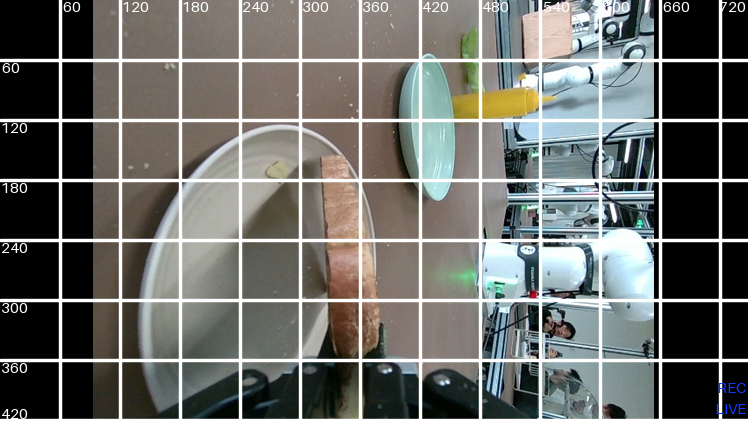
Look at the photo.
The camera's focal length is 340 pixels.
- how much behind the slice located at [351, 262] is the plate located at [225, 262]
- Approximately 53 mm.
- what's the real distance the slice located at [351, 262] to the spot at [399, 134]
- Approximately 313 mm.
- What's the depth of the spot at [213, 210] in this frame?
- Approximately 176 mm.
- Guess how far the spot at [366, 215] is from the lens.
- Approximately 291 mm.
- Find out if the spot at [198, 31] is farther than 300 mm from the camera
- No.
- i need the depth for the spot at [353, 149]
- Approximately 322 mm.
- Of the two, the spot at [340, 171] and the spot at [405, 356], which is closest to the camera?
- The spot at [340, 171].
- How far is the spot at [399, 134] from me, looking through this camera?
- Approximately 417 mm.
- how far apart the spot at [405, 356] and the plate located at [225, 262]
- Approximately 324 mm.
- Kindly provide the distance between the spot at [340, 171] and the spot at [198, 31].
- Approximately 106 mm.
